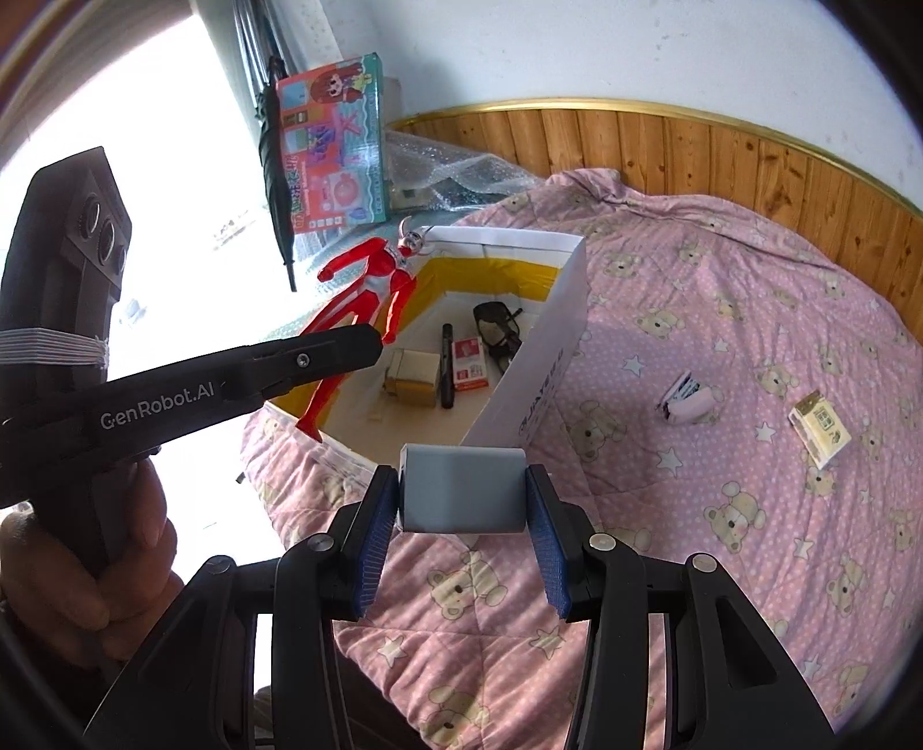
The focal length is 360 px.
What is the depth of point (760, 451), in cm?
24.9
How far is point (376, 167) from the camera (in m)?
0.76
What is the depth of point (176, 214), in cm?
233.8
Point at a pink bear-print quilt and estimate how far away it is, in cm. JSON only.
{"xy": [700, 285], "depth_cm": 41.5}
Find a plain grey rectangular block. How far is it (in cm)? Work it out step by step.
Position in the image: (453, 488)
Edge pixels: (461, 533), (463, 446)
Span in pixels = √((463 - 461)² + (533 - 446)²) = 87 px
Physical span ≈ 2.9 cm
Depth = focal length × physical span / span in pixels = 360 × 2.9 / 87 = 12.0 cm
